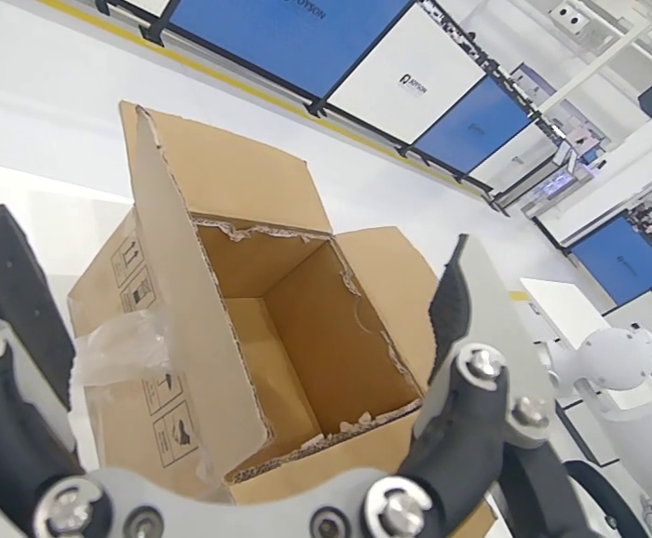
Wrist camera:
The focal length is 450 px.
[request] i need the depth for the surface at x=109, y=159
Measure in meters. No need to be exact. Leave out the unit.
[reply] 1.5
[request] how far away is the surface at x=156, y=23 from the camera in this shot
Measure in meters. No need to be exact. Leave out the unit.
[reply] 2.2
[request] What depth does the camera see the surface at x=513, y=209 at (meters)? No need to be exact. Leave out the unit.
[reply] 5.8
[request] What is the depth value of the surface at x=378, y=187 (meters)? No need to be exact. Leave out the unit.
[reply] 3.3
